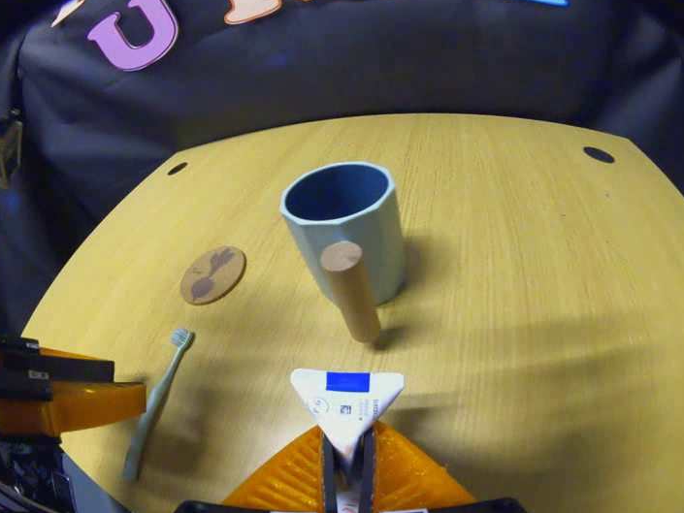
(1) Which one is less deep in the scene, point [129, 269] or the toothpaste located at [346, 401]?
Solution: The toothpaste located at [346, 401], I think.
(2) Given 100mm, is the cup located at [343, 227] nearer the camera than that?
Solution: no
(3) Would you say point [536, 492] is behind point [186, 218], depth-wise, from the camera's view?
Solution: no
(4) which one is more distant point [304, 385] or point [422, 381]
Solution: My answer is point [422, 381].
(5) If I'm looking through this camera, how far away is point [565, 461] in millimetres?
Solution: Depth: 119mm.
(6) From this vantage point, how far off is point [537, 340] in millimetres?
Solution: It's roughly 192mm from the lens.
